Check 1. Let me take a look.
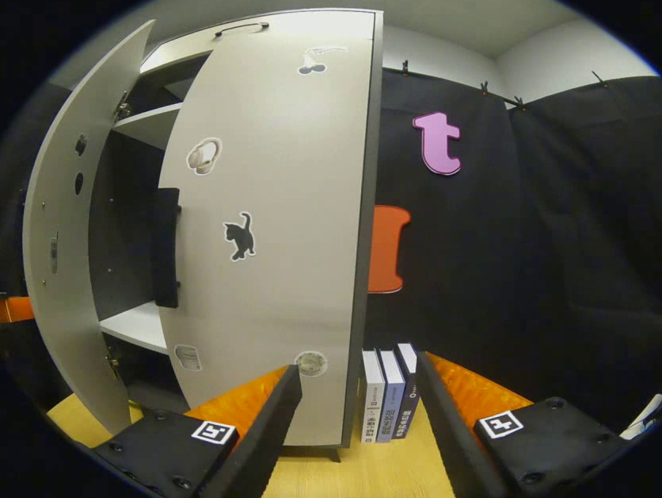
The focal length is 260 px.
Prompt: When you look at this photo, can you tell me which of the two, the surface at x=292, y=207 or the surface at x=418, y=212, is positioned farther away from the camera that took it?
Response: Looks like the surface at x=418, y=212.

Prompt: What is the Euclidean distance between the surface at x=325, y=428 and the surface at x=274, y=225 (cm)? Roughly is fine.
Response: It comes to 39 cm.

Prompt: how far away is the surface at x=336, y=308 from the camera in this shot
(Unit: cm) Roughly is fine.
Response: Approximately 32 cm.

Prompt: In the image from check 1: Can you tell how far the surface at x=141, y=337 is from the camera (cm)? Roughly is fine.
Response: Roughly 37 cm from the viewpoint.

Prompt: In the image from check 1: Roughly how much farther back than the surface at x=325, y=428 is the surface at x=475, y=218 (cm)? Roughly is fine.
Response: Estimated 52 cm.

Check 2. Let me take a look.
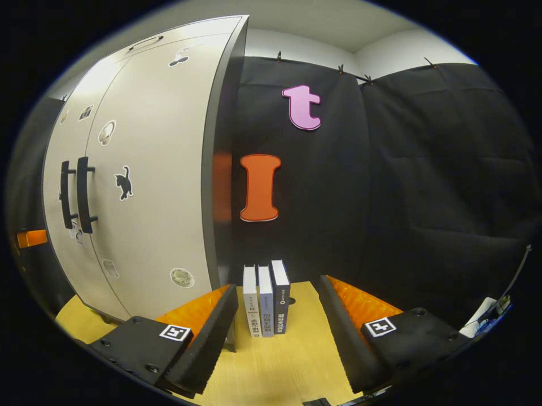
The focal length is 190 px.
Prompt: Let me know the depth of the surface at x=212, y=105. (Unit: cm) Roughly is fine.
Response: Approximately 26 cm.

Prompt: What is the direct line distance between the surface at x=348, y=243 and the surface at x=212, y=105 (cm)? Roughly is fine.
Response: roughly 98 cm

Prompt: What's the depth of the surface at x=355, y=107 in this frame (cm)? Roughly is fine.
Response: Depth: 84 cm.

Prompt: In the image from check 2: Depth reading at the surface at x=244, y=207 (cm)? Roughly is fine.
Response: Depth: 82 cm.

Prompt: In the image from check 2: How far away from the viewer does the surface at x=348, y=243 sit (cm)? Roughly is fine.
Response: Roughly 94 cm.

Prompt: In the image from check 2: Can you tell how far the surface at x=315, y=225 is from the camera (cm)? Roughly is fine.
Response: That's 92 cm.

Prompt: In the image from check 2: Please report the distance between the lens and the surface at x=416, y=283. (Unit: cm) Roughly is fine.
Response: 56 cm or so.

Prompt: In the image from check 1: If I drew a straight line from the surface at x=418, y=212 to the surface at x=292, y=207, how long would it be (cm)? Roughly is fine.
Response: Around 68 cm, point to point.

